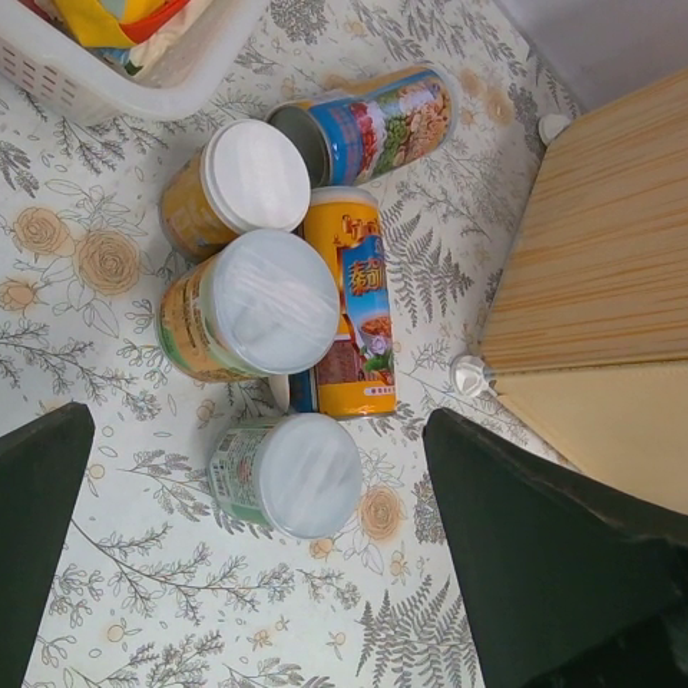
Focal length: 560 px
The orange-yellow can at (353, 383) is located 19 cm from the end effector's fingertips.
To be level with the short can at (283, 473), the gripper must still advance 6 cm.
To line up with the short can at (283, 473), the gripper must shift right.
